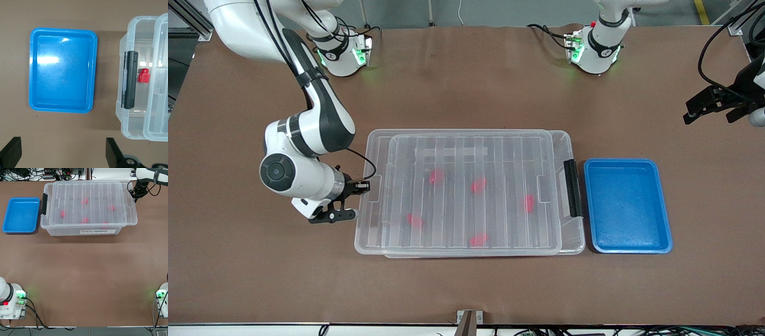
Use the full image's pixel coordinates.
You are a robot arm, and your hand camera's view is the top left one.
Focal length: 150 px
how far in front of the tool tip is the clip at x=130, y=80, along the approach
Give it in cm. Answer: 28.3 centimetres
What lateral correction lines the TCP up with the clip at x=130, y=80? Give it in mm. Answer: Right by 186 millimetres
